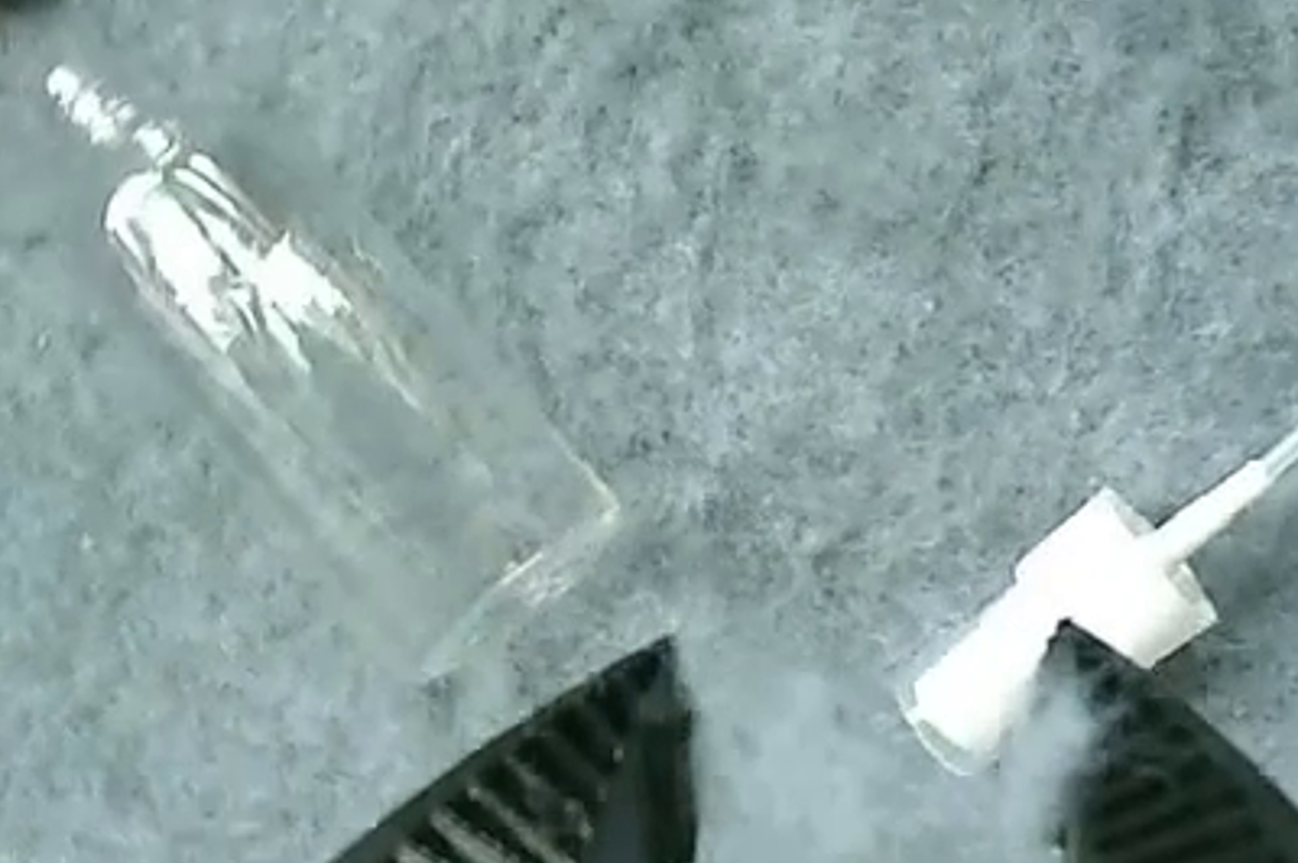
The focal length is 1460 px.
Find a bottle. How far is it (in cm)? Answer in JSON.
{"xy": [455, 510], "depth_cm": 24.0}
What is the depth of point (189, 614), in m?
0.26
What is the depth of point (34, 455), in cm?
26.4
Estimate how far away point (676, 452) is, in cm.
22.8
